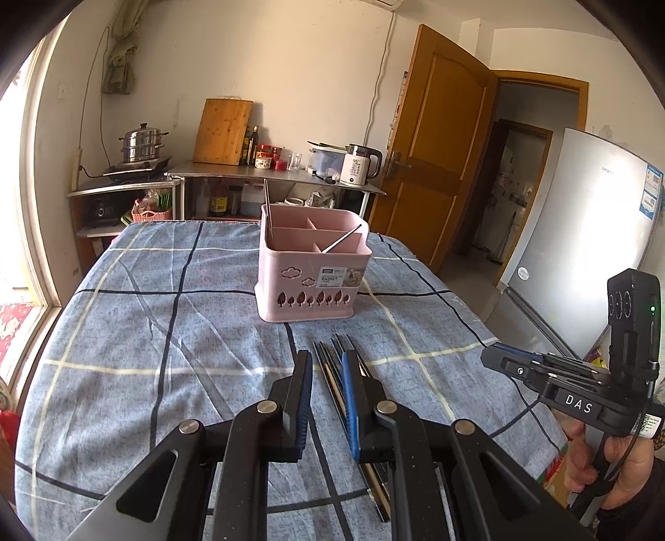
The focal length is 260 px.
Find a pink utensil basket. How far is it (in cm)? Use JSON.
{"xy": [312, 266], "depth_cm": 32.8}
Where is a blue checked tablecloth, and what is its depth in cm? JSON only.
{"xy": [136, 333], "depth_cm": 26.6}
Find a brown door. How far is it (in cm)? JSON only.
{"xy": [436, 137], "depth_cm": 134.9}
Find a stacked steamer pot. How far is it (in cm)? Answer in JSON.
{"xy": [141, 144], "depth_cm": 91.9}
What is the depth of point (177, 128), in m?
1.176
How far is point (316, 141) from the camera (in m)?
1.523
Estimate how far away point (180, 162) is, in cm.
131.8
